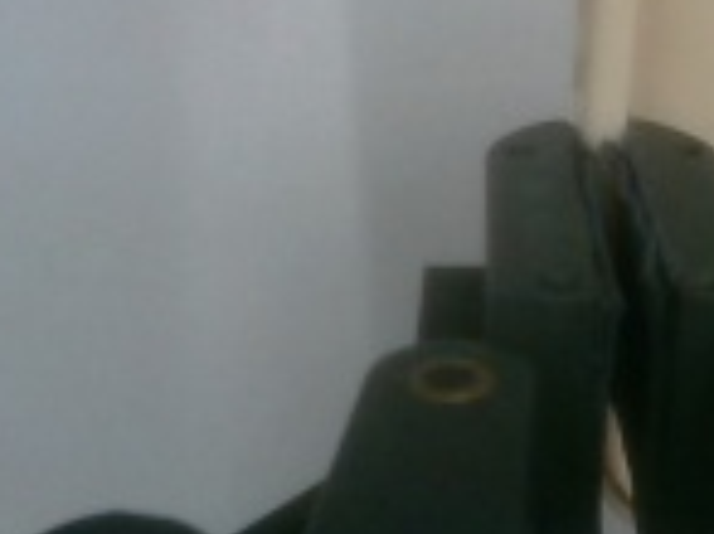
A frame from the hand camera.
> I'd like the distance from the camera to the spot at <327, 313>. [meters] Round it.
0.16 m
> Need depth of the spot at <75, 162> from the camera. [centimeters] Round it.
17 cm
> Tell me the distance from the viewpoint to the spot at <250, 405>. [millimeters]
158 mm
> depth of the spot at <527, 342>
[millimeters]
75 mm
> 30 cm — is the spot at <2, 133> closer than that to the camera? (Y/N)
Y
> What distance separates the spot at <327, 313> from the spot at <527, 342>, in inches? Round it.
3 in
